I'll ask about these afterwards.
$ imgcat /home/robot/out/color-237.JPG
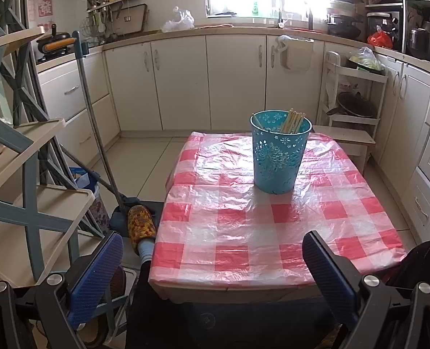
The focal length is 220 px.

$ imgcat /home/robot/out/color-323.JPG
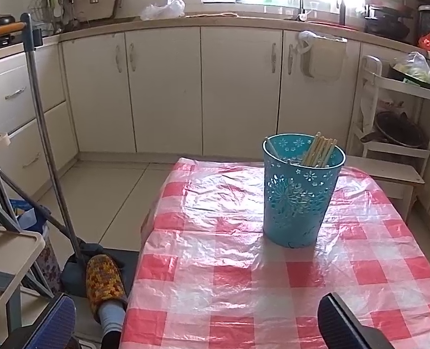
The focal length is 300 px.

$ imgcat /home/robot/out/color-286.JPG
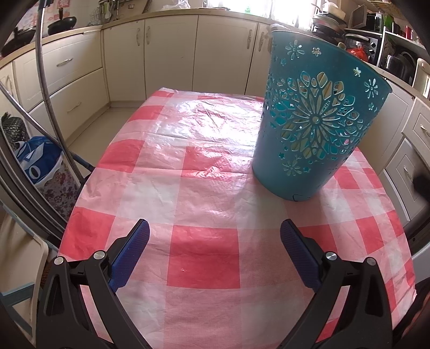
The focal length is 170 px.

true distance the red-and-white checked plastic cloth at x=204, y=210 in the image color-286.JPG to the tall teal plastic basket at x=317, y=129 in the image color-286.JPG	12 centimeters
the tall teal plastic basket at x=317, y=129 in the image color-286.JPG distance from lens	11 centimeters
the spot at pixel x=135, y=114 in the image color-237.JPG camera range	157 centimeters
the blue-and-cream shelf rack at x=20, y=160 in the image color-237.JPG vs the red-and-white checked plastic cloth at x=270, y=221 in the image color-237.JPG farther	the red-and-white checked plastic cloth
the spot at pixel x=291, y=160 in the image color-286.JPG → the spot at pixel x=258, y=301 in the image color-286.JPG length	13 centimeters
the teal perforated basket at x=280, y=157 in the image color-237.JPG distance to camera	43 centimeters
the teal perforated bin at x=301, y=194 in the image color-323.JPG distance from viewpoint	43 centimeters
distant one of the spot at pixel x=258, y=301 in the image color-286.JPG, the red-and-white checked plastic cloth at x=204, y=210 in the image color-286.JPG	the red-and-white checked plastic cloth at x=204, y=210 in the image color-286.JPG
